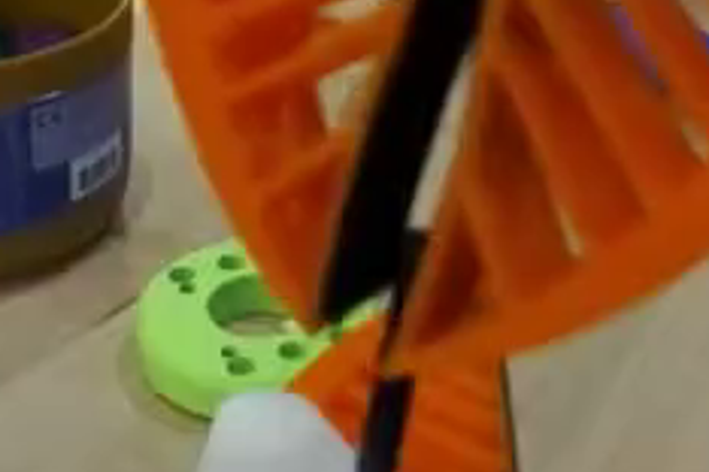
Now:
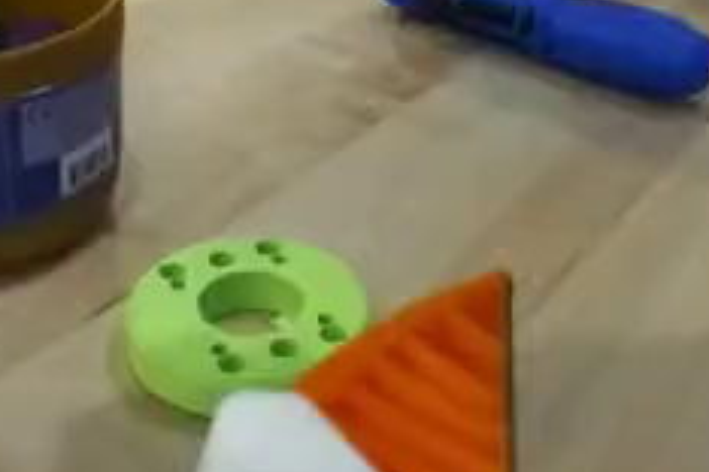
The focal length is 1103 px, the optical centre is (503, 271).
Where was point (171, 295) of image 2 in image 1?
[180, 298]
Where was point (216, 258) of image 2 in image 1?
[225, 262]
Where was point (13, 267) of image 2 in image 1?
[24, 271]
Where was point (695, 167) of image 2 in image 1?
hidden
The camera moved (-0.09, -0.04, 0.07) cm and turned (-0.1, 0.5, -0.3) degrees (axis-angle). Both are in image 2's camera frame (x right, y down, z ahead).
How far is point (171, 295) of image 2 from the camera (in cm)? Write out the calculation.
Same point in image 1: (180, 298)
Lens distortion: small
With the camera's turn undone = (180, 298) rotated by (0.1, -0.5, 0.3) degrees = (169, 294)
Parallax in x = 169 - 171 = -2 px, too small to triangulate
Depth ≈ 40.3 cm
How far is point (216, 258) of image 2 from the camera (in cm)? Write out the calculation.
Same point in image 1: (225, 262)
Lens distortion: small
With the camera's turn undone = (225, 262) rotated by (0.1, -0.5, 0.3) degrees = (215, 259)
Parallax in x = 215 - 216 = -1 px, too small to triangulate
Depth ≈ 42.8 cm
